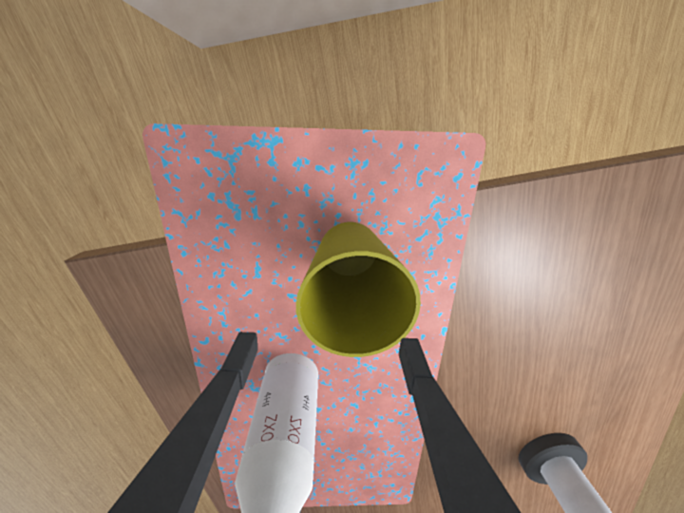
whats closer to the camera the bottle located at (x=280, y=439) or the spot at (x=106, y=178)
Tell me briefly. The nearer one is the bottle located at (x=280, y=439).
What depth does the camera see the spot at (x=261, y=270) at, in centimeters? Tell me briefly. Roughly 30.4 cm from the viewpoint.
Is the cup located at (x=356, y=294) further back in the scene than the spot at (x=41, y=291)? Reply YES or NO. NO
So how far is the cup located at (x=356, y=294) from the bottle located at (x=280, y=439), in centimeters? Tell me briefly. I'd say 14.1 cm.
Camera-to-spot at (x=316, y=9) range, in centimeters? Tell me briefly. Roughly 64.8 cm.
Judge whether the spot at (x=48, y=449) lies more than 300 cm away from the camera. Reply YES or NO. NO
